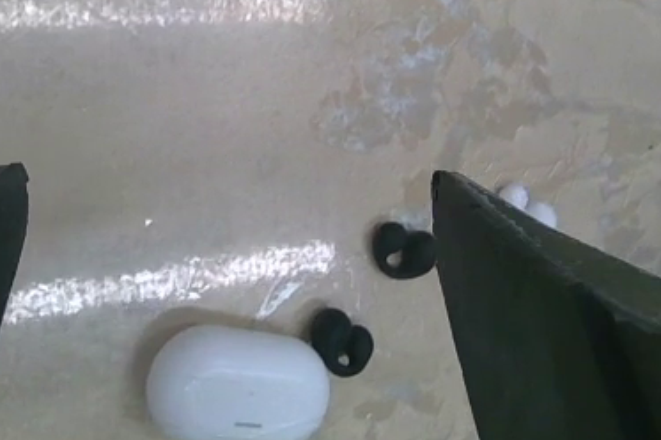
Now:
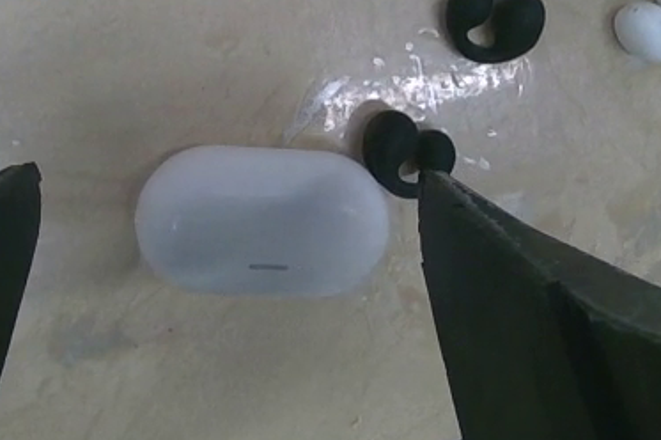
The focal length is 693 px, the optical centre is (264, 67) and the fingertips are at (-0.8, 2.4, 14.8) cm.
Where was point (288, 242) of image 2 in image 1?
[261, 405]
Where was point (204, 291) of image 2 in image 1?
out of view
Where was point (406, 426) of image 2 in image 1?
out of view
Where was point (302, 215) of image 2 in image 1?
[274, 384]
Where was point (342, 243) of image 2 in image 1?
[298, 409]
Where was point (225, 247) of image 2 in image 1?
[217, 407]
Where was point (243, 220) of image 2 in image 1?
[234, 386]
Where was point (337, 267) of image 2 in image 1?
[293, 427]
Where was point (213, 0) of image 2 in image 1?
[222, 214]
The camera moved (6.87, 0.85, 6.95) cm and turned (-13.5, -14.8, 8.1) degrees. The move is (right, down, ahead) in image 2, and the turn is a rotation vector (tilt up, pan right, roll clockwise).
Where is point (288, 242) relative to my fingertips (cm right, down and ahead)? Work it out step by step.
Same point in image 1: (261, 405)
Lens distortion: small
Without the rotation = (261, 405) rotated by (13.5, 14.8, -8.1) degrees = (472, 214)
Shift in x = 472 - 288 = 184 px
Pixels from centre = 472 - 264 = 208 px
Depth = (focal length · move right - pixels from centre · move ahead) / shift = (693 · 6.87 - 208 · 6.95) / 184 = (4760.91 - 1445.6) / 184 = 3315.31 / 184 = 18.0 cm
Right of the camera = (x - centre x) · depth / focal length = (288 - 264) · 18.0 / 693 = 0.6 cm
Down from the camera = (y - centre y) · depth / focal length = (242 - 67) · 18.0 / 693 = 4.5 cm
From the fingertips = (right, down, depth) - fingertips = (0.6, 4.5, 18.0) - (-0.8, 2.4, 14.8) = (1.4, 2.1, 3.2) cm
Would the fingertips close on that exact spot? no
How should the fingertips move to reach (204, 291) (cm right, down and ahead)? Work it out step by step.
Same point in image 1: out of view, so can't triangulate
Estimated depth ≈ 18.0 cm
Right of the camera = (x - centre x) · depth / focal length = (204 - 264) · 18.0 / 693 = -1.6 cm
Down from the camera = (y - centre y) · depth / focal length = (291 - 67) · 18.0 / 693 = 5.8 cm
From the fingertips = (right, down, depth) - fingertips = (-1.6, 5.8, 18.0) - (-0.8, 2.4, 14.8) = (-0.8, 3.4, 3.2) cm
Would the fingertips close on that exact spot? no
